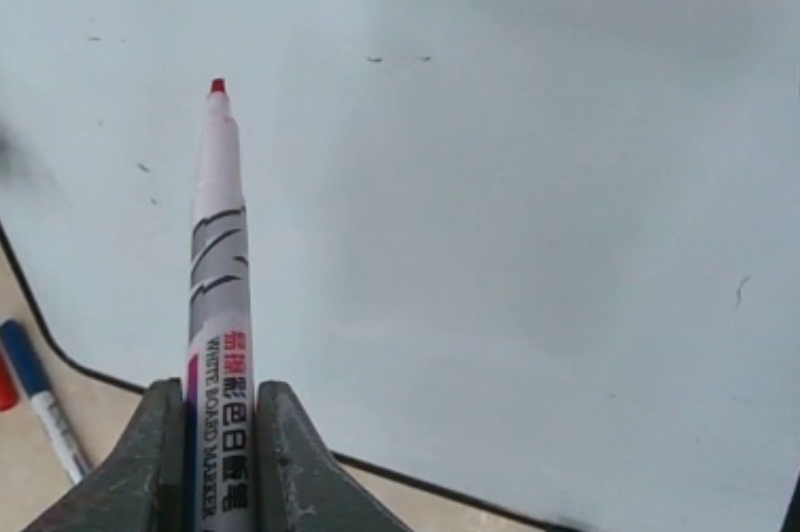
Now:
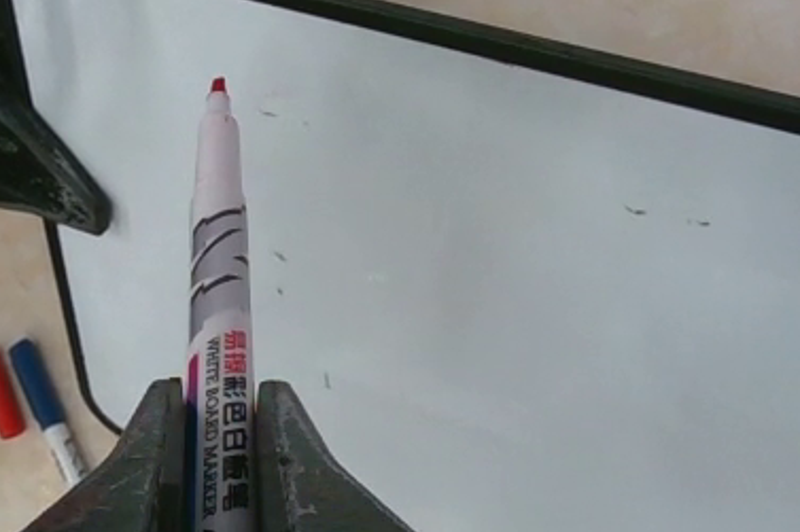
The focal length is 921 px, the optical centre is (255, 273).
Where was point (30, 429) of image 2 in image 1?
[21, 399]
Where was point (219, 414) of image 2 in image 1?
on the gripper
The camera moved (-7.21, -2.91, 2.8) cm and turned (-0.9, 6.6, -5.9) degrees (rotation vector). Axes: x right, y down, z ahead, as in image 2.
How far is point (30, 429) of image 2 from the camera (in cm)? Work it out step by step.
In image 1: (21, 399)
Lens distortion: small
Corrected for the turn = (21, 399) rotated by (0.9, -6.6, 5.9) degrees = (-107, 358)
Disparity in x = -107 - 30 = -137 px
Pixels from centre = -107 - 255 = -362 px
Depth = (focal length * move right - pixels from centre * move ahead) / disparity = (921 * (-7.21) - (-362) * 2.8) / (-137) = (-6640.41 - (-1013.6)) / (-137) = -5626.81 / (-137) = 41.1 cm
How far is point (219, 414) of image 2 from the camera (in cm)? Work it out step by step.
In image 1: it moves with the camera, so can't triangulate
Estimated depth: about 12.2 cm
